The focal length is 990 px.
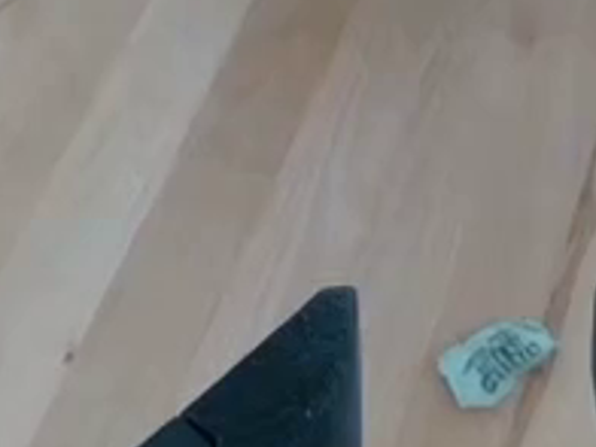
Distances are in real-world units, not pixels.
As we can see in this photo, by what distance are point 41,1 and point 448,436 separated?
278 mm

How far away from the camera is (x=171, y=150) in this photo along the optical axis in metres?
0.460

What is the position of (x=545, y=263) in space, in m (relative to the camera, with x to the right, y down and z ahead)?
(0.117, 0.018, 0.459)

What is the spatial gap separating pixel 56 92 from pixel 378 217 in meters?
0.160

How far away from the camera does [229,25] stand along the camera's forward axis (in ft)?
1.591

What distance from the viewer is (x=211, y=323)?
1.428 ft

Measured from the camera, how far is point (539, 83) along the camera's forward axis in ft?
1.616

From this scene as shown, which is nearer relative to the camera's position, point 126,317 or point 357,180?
point 126,317

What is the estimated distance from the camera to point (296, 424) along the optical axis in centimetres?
7.4

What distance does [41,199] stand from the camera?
0.446 metres

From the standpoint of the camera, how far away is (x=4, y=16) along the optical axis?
0.474 meters

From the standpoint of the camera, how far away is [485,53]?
1.624ft

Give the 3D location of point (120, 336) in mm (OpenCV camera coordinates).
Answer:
(-74, 47, 430)

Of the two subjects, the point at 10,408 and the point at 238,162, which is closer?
the point at 10,408

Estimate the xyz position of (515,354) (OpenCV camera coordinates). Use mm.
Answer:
(97, 58, 439)

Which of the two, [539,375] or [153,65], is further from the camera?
[153,65]

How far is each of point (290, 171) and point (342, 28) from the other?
0.272 ft

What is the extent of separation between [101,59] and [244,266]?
12.2cm

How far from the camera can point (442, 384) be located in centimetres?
43.6

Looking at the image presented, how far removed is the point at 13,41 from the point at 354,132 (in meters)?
0.166

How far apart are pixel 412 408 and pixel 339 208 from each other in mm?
96
